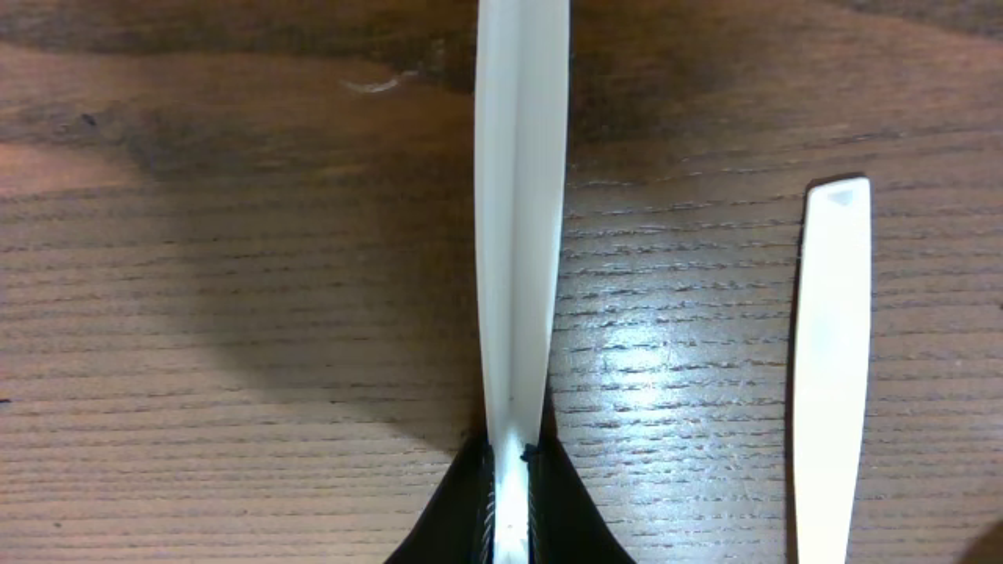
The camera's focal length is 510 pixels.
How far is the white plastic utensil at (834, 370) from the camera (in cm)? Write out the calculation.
Physical span ≈ 1.2 cm
Edges: (795, 368), (867, 372)
Span in pixels = √((867 - 795)² + (372 - 368)²) = 72 px
Distance = focal length × physical span / span in pixels = 510 × 1.2 / 72 = 8.5 cm
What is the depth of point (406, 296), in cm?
8.0
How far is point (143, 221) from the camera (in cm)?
7.5
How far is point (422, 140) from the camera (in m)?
0.068
